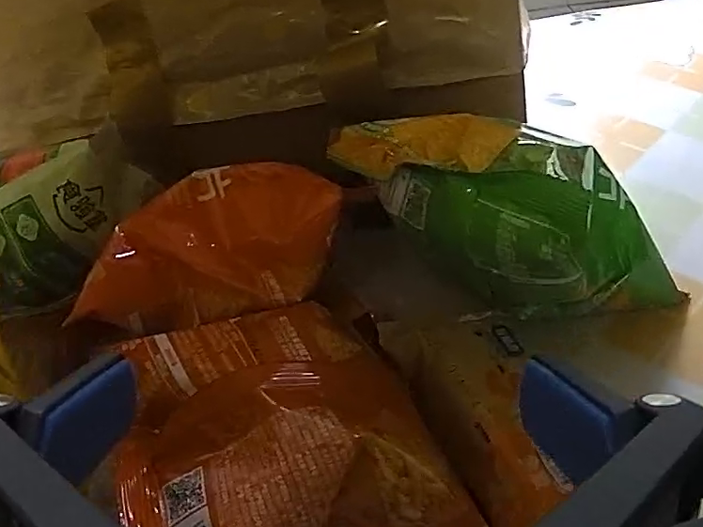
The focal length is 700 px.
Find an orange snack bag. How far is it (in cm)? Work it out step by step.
Pixel: (237, 239)
Endpoints: (90, 272), (337, 216)
Apparent size = √((337 − 90)² + (272 − 216)²) = 253 px
Physical size ≈ 9.7 cm
Distance from the camera = focal length × physical size / apparent size = 700 × 9.7 / 253 = 26.8 cm
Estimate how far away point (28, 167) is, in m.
0.275
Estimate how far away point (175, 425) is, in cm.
21.6
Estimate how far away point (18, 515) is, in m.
0.063
